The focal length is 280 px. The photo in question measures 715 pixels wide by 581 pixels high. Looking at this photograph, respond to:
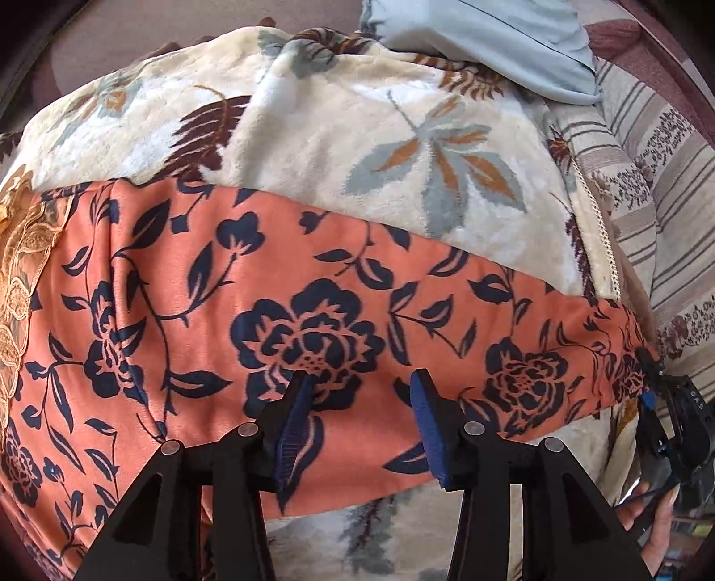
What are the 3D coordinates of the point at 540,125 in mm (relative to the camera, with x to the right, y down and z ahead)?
(240, -241, 253)

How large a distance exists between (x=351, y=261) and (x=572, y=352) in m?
0.168

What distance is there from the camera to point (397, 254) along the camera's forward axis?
0.521 ft

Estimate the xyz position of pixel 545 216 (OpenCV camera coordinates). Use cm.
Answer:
(17.8, -8.5, 21.5)

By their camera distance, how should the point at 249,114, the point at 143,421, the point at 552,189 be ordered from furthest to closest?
the point at 552,189 → the point at 249,114 → the point at 143,421

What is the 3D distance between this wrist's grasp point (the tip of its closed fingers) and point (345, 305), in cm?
3.8

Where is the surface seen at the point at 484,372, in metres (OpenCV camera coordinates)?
(0.078, 0.043, 0.159)

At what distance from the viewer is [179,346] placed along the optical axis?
11.1 centimetres

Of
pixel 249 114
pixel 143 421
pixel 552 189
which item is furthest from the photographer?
pixel 552 189

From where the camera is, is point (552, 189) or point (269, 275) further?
point (552, 189)

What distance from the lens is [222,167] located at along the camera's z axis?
13.9cm

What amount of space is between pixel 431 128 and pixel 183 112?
7.99 inches

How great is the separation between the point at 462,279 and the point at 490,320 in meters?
0.033

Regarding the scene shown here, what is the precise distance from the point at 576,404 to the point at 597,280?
0.536 ft

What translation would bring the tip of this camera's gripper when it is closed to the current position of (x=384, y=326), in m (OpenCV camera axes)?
(0.013, -0.023, 0.019)

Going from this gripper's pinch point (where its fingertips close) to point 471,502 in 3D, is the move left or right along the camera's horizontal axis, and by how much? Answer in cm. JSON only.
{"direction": "right", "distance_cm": 2.7}

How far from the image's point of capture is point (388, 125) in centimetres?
18.4

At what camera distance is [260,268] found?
0.425 ft

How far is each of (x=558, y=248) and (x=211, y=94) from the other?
336 millimetres

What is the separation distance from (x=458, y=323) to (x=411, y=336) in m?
0.032

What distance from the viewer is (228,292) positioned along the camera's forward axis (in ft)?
0.406

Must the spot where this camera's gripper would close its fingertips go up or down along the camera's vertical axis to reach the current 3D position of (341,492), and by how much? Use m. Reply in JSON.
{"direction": "down", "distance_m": 0.052}

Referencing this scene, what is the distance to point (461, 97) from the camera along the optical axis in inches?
8.43

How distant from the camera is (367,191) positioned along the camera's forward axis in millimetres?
169

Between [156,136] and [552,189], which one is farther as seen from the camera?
[552,189]

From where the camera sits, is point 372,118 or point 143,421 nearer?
point 143,421

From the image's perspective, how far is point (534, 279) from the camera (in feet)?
0.611
